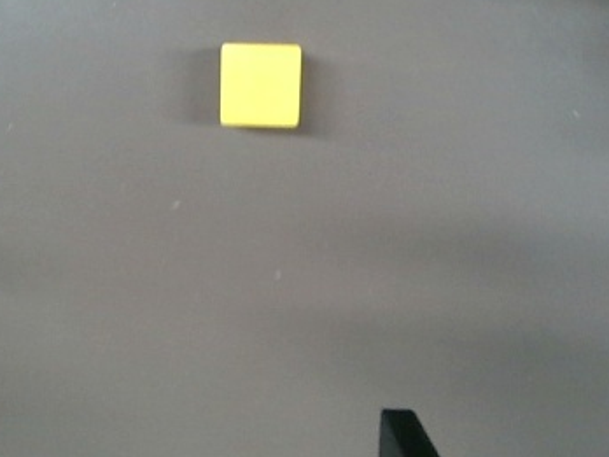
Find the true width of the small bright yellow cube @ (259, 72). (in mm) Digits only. 49
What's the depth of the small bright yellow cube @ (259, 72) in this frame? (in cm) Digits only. 42.0
